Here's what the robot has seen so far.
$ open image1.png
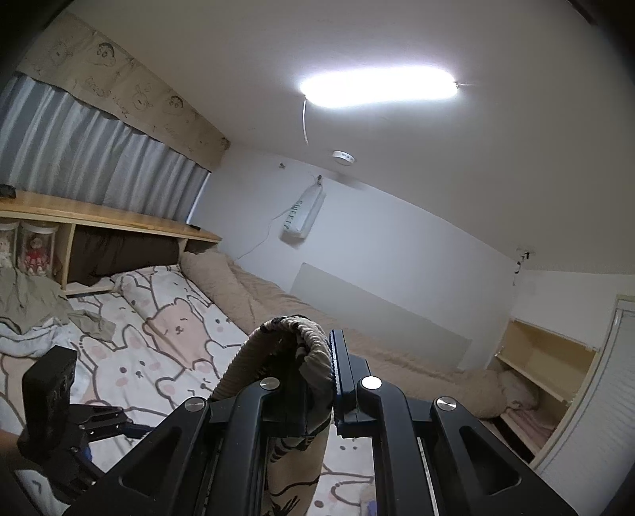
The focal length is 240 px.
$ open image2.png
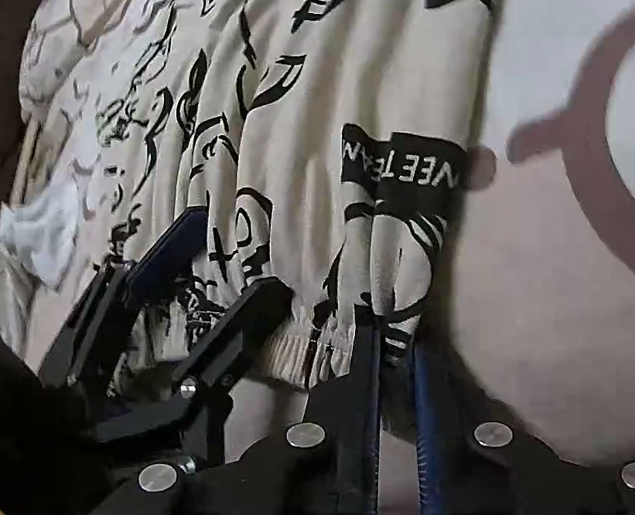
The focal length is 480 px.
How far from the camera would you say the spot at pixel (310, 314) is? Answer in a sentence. From where the picture was taken, the spot at pixel (310, 314) is about 0.4 feet away.
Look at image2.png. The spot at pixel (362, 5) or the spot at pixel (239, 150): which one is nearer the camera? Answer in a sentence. Of the spot at pixel (362, 5) and the spot at pixel (239, 150), the camera is closer to the spot at pixel (362, 5).
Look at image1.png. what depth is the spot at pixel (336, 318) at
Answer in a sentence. The range from the camera to the spot at pixel (336, 318) is 4.6 feet.
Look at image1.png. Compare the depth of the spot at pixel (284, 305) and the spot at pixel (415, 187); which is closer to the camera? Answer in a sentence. Between the spot at pixel (284, 305) and the spot at pixel (415, 187), the one more in the foreground is the spot at pixel (415, 187).
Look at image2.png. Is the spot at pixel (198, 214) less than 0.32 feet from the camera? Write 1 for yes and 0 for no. 0
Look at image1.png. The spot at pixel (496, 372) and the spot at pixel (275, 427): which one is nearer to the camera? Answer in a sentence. Of the spot at pixel (275, 427) and the spot at pixel (496, 372), the one nearer the lens is the spot at pixel (275, 427).
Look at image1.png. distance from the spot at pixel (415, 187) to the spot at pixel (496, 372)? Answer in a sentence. The direct distance between the spot at pixel (415, 187) and the spot at pixel (496, 372) works out to 4.1 feet.
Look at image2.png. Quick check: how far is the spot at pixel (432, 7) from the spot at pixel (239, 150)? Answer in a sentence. A string stretched from the spot at pixel (432, 7) to the spot at pixel (239, 150) would measure 0.3 feet.
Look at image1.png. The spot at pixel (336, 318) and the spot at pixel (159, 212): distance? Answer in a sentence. The spot at pixel (336, 318) and the spot at pixel (159, 212) are 4.1 feet apart.
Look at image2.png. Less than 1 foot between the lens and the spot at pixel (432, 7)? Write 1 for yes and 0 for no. 1
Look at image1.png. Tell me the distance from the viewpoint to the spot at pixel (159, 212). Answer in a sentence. Looking through the camera, the spot at pixel (159, 212) is about 4.0 feet away.
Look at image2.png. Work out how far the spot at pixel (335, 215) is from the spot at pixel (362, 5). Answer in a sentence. Measured point to point, the spot at pixel (335, 215) and the spot at pixel (362, 5) are 0.2 feet apart.
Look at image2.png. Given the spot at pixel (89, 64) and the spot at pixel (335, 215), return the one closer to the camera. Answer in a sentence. Looking at the spot at pixel (89, 64) and the spot at pixel (335, 215), what sits nearer the lens is the spot at pixel (335, 215).
